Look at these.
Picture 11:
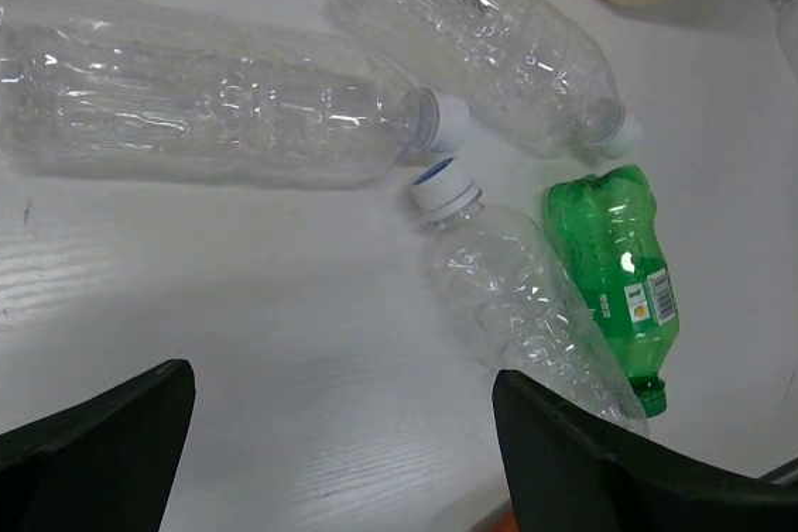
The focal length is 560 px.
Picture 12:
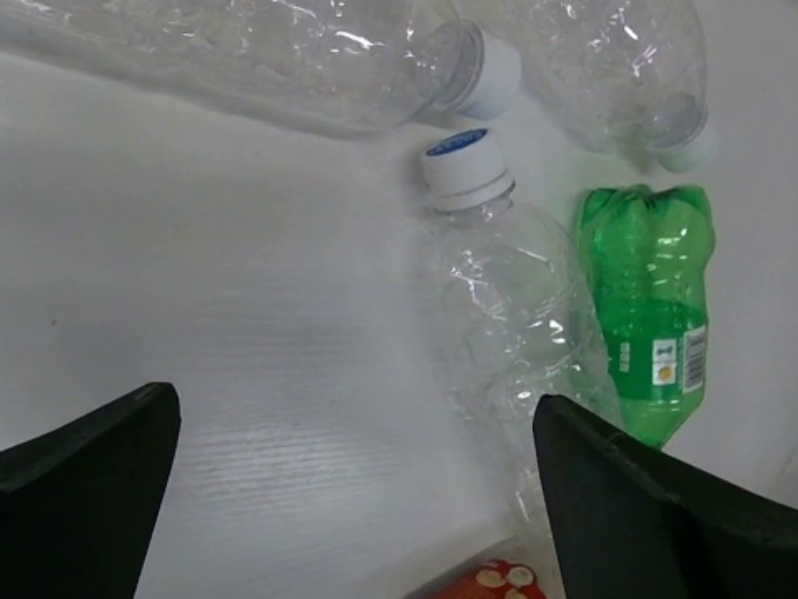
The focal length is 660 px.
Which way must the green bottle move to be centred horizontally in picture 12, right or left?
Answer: Left.
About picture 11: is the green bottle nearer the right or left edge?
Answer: Right.
